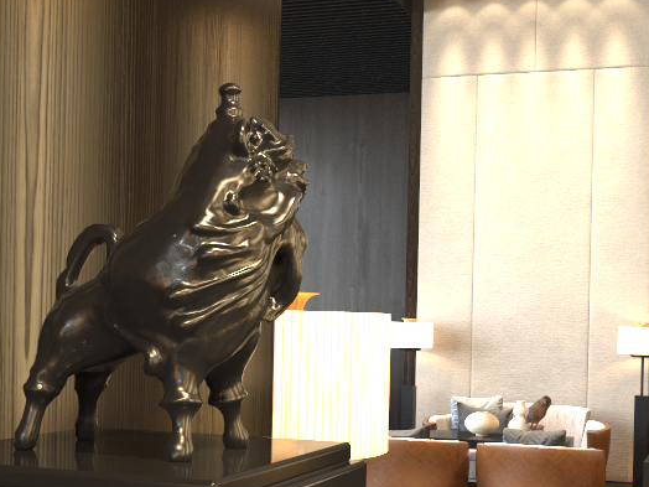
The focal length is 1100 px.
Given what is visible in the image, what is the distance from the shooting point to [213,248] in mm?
657

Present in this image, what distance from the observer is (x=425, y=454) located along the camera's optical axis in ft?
21.7

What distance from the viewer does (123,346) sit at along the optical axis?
71 cm

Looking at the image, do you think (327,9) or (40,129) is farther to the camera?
(327,9)

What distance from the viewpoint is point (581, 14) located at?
352 inches

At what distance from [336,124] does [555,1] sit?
4257 millimetres

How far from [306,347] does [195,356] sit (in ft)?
2.72

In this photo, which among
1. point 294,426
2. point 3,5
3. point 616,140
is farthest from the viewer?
point 616,140

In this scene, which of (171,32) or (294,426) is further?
(294,426)

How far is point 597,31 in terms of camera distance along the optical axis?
8.89m

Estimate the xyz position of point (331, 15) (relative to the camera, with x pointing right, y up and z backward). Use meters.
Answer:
(0.06, 1.95, -9.62)

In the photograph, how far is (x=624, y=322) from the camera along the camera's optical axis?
862 cm

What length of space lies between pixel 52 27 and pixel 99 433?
0.35 m

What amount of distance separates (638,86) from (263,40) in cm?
790

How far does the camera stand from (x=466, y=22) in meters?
9.29

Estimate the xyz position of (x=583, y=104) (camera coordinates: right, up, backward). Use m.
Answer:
(2.09, 1.11, -8.88)

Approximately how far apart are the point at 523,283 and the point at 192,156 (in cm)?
842

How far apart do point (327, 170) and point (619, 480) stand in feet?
18.4

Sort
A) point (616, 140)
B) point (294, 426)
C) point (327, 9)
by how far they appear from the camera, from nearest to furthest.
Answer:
point (294, 426), point (616, 140), point (327, 9)

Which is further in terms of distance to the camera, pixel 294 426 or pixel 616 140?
pixel 616 140

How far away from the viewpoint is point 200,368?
67cm

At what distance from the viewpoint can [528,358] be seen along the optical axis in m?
8.87

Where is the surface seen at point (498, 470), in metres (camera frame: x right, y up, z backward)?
(1.04, -1.35, -6.45)
